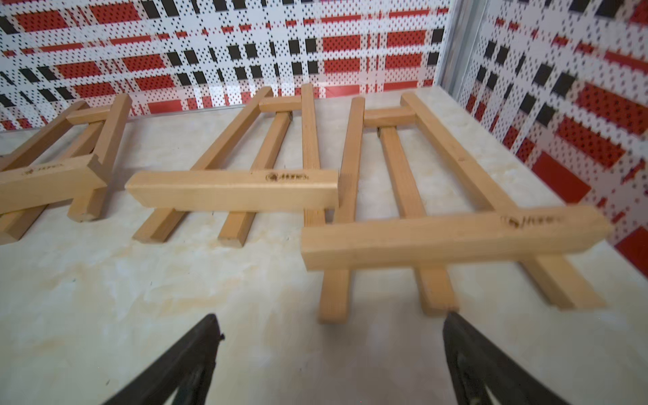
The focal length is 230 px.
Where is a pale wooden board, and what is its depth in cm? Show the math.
Location: (518, 234)
Edge pixels: (454, 214), (458, 262)
Span in the image = √((458 − 454)² + (262 − 214)²) = 48 px
True span ≈ 3.2 cm
Depth = focal length × true span / span in the image = 230 × 3.2 / 48 = 15.3 cm
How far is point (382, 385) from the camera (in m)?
0.134
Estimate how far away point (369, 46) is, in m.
0.414
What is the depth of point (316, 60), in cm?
42.9
